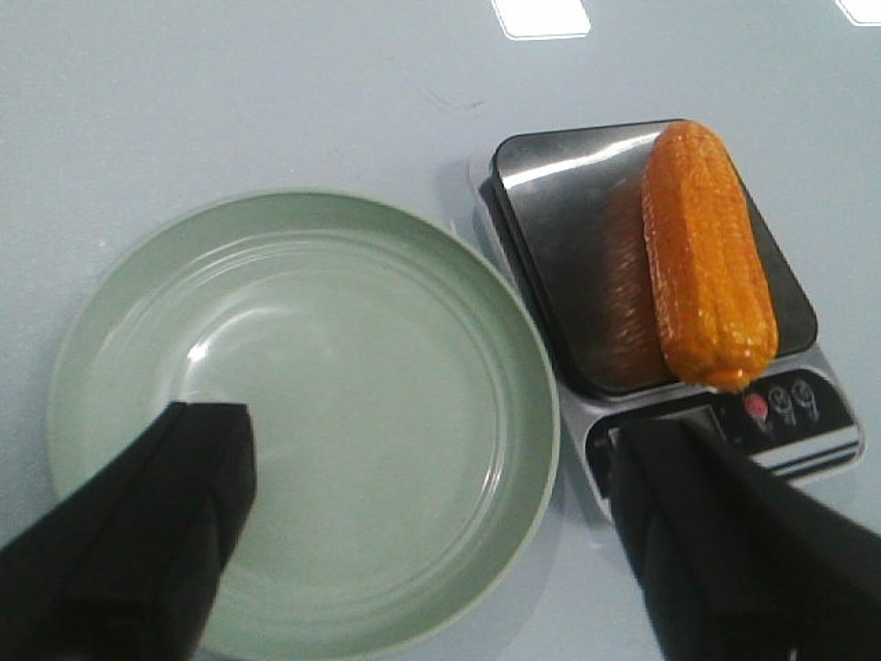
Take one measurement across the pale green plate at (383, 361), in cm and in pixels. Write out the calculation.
Actual span ≈ 19.2 cm
Edges: (144, 245), (481, 594)
Span in the image = sqrt((481 - 144)^2 + (594 - 245)^2) = 485 px
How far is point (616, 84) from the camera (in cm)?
43.5
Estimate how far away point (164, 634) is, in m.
0.07
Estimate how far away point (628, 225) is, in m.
0.33
